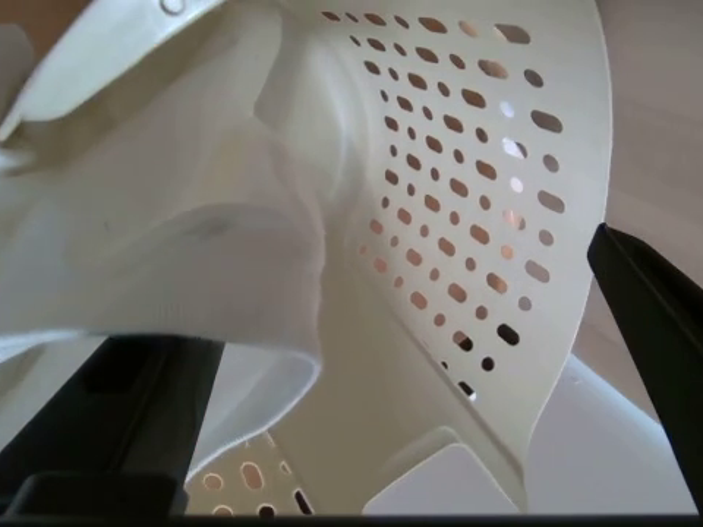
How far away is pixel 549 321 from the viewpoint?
1.340 feet

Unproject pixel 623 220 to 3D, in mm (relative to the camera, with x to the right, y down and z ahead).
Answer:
(361, -57, 605)

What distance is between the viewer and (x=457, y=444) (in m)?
0.420

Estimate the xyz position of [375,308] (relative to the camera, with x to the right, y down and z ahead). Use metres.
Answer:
(0.027, 0.048, 0.513)

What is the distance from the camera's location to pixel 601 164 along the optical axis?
1.033 feet

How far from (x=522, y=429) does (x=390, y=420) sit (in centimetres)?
11.8

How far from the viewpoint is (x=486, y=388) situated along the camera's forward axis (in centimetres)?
43.6

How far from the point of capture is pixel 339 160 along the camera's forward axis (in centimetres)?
52.4

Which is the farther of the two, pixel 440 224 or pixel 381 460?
pixel 440 224

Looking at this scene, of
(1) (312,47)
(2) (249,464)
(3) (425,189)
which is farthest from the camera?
(3) (425,189)

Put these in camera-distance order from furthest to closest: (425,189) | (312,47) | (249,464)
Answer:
(425,189)
(312,47)
(249,464)

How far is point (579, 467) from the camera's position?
28.45 inches

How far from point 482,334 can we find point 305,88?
29.0 cm

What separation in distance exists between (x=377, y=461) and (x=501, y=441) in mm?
113

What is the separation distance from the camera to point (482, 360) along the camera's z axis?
0.448 meters

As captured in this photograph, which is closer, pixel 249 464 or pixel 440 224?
pixel 249 464

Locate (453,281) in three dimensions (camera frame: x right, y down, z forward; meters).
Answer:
(0.106, 0.019, 0.484)

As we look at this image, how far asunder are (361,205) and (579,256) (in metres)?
0.258

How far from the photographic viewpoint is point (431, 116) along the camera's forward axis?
0.449 m

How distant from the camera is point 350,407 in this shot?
1.446 feet

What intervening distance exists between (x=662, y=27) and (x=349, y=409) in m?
0.452

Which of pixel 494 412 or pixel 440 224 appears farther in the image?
pixel 440 224

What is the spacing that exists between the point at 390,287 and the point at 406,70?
222 millimetres
